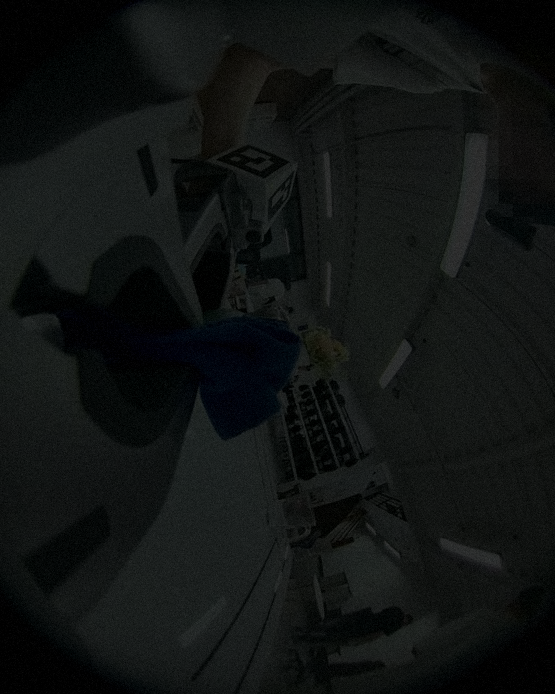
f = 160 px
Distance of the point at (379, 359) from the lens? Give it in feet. 9.9 ft
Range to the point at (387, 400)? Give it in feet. 9.7 ft
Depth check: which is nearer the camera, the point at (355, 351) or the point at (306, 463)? the point at (306, 463)
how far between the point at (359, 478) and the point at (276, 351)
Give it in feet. 20.1 ft
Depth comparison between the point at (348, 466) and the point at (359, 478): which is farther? the point at (359, 478)
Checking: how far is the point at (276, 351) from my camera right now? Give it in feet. 0.3 ft
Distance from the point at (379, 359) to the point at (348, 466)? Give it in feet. 7.1 ft
